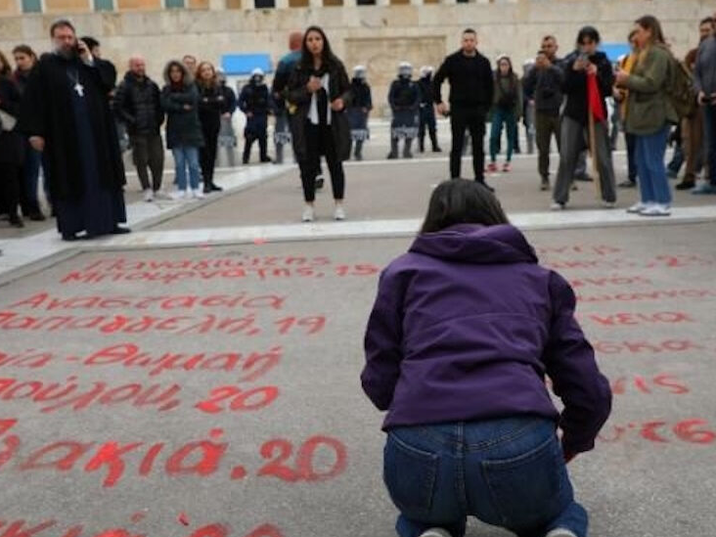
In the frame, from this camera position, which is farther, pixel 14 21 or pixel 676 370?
pixel 14 21

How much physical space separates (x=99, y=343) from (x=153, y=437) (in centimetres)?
164

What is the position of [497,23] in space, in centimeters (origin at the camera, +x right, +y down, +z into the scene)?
(677, -1185, 4366)

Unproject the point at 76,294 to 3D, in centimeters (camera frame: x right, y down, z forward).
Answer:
(-204, 19, 653)

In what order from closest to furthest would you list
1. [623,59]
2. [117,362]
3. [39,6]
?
1. [117,362]
2. [623,59]
3. [39,6]

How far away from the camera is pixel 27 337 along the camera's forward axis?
17.5 ft

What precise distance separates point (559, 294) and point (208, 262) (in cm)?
547

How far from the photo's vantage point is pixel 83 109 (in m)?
8.91

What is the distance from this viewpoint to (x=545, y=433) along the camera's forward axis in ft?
7.42

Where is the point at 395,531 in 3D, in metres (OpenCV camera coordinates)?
(0.12, 0.81, 2.73)

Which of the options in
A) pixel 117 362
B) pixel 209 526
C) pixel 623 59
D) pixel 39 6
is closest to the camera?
pixel 209 526

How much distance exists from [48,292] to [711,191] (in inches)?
310

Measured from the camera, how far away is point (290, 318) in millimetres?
5583

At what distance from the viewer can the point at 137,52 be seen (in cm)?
4358

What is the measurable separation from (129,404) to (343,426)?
105 centimetres

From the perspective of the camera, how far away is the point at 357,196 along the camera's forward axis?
12179 mm

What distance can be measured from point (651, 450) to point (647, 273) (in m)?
3.35

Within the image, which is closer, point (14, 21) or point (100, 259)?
point (100, 259)

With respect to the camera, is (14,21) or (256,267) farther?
(14,21)

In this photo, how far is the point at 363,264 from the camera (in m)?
7.24

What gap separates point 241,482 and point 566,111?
757cm

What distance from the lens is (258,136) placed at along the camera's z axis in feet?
61.6

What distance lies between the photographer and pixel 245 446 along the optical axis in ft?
11.5
